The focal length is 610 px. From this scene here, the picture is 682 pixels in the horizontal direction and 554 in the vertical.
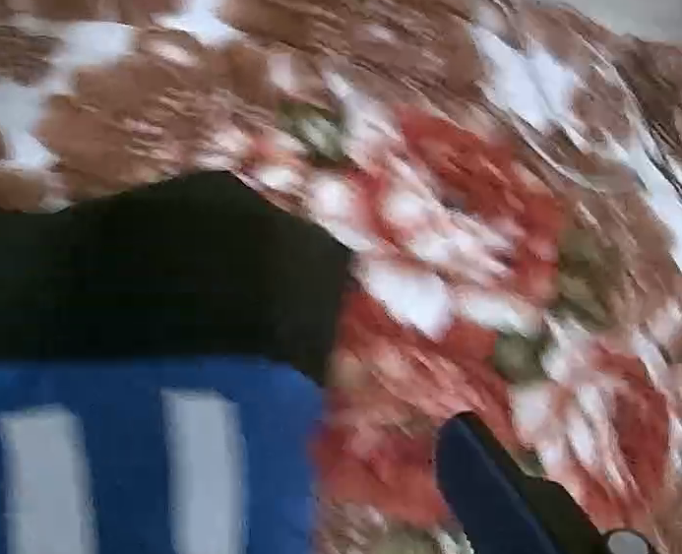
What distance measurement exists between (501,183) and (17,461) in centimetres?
35.5

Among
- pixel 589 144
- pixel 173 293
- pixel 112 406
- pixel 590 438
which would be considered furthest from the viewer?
pixel 589 144

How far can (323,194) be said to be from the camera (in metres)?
0.378

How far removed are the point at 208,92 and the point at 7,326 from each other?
238 mm

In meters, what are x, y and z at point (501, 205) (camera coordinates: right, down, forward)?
(0.114, -0.048, 0.414)

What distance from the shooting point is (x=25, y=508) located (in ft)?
0.541

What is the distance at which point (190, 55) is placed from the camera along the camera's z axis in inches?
15.69

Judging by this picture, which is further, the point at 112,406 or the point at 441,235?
the point at 441,235

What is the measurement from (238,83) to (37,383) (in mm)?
270

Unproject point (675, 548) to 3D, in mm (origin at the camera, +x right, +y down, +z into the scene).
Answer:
(217, 163, 306)

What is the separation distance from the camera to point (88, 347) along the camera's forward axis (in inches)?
8.24

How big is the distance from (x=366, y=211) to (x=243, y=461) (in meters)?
0.215

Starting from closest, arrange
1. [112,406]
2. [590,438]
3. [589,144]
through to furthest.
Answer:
[112,406] → [590,438] → [589,144]

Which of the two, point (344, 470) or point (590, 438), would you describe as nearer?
point (344, 470)

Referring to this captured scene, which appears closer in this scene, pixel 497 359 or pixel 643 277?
pixel 497 359

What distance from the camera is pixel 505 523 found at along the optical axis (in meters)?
0.092

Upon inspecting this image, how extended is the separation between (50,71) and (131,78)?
0.192ft

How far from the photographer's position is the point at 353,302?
345mm

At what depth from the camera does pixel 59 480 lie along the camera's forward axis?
17.5 cm

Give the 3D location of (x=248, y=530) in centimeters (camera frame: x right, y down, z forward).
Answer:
(-2.7, 8.4, 18.7)

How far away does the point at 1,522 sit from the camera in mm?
159

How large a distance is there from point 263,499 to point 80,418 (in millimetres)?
69

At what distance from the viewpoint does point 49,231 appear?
0.775 feet
